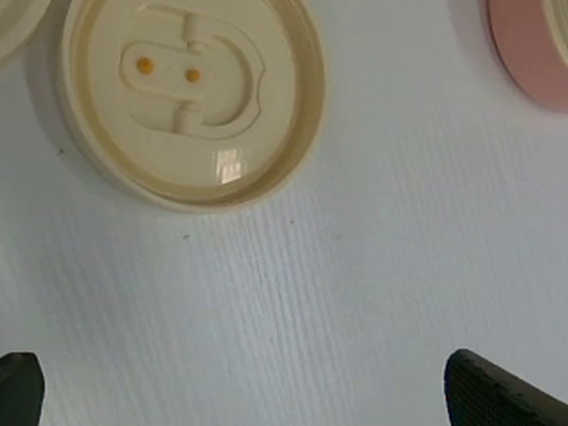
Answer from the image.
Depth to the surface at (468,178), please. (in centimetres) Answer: The depth is 37.5 centimetres.
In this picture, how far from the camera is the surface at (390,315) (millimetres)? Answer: Estimated at 349 millimetres.
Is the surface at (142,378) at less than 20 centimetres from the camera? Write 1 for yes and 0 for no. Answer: 0
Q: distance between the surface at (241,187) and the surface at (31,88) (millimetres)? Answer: Approximately 95 millimetres.
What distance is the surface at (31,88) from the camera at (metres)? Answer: The surface at (31,88) sits about 0.272 metres away.
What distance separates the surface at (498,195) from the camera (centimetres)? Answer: Roughly 38.4 centimetres.
